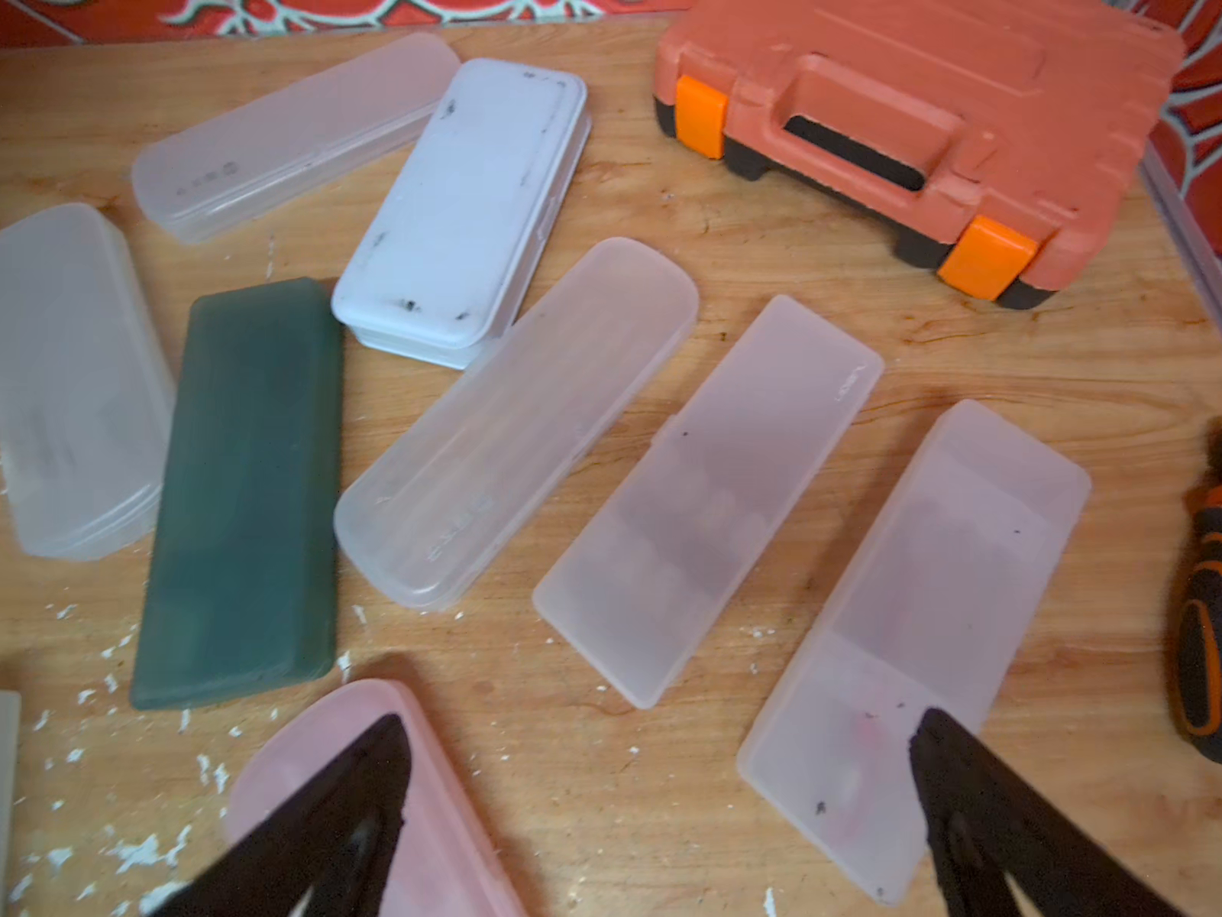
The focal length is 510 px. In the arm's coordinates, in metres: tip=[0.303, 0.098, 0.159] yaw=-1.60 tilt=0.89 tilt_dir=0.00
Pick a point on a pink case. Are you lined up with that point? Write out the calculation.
Pink case: pixel (447, 880)
Spot straight below the gripper: (677, 716)
Offset right in the picture ≈ -0.090 m
Offset up in the picture ≈ -0.056 m
Picture right, in the arm's axes = (cos(yaw), sin(yaw)) = (cos(-1.60), sin(-1.60)) = (-0.029, -1.000)
Picture up, in the arm's axes = (-sin(yaw), cos(yaw)) = (1.000, -0.029)
Move = offset right * picture right + offset up * picture up = -0.090 * (-0.029, -1.000) + (-0.056) * (1.000, -0.029) = (-0.053, 0.092) m
Goal = tip + move = (0.303, 0.098) + (-0.053, 0.092) = (0.250, 0.190) m
Distance to move = sqrt((-0.053)^2 + 0.092^2) = 0.106 m
Lined up (within 0.02 m)? 0.106 >= 0.02, so no
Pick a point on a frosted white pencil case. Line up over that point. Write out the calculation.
Frosted white pencil case: pixel (438, 275)
Spot straight below the gripper: (677, 716)
Offset right in the picture ≈ -0.132 m
Offset up in the picture ≈ 0.204 m
Picture right, in the arm's axes = (cos(yaw), sin(yaw)) = (cos(-1.60), sin(-1.60)) = (-0.029, -1.000)
Picture up, in the arm's axes = (-sin(yaw), cos(yaw)) = (1.000, -0.029)
Move = offset right * picture right + offset up * picture up = -0.132 * (-0.029, -1.000) + 0.204 * (1.000, -0.029) = (0.208, 0.126) m
Goal = tip + move = (0.303, 0.098) + (0.208, 0.126) = (0.511, 0.224) m
Distance to move = sqrt(0.208^2 + 0.126^2) = 0.243 m
Lined up to begin with (within 0.02 m)? 0.243 >= 0.02, so no
